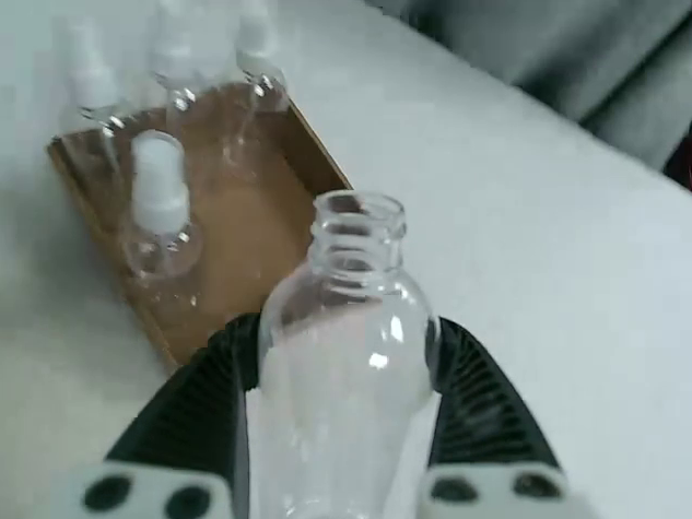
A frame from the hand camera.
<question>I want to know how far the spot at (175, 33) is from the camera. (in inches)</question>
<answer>Around 9.3 inches.</answer>
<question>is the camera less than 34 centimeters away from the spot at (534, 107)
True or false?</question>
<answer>false</answer>
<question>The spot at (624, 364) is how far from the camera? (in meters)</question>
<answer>About 0.393 meters from the camera.</answer>
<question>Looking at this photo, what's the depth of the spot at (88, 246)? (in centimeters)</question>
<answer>About 32.7 centimeters from the camera.</answer>
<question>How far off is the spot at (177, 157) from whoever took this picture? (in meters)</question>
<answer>0.203 meters, roughly.</answer>
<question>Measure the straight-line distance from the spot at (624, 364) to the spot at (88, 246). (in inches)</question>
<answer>They're about 16.1 inches apart.</answer>
